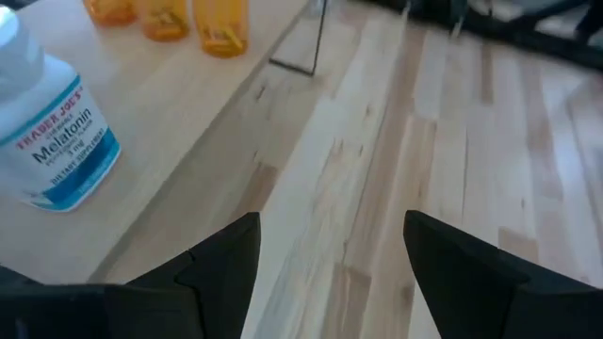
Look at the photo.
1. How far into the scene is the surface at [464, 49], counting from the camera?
586mm
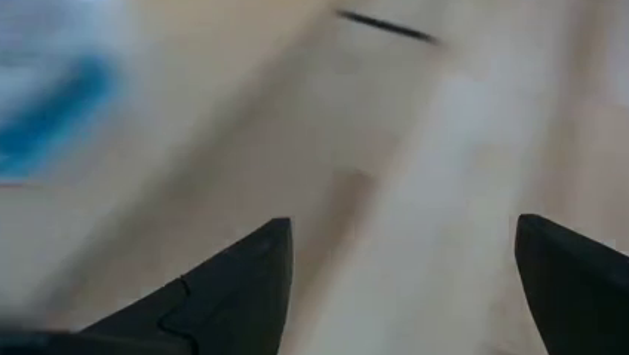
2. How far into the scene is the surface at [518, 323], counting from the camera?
268mm
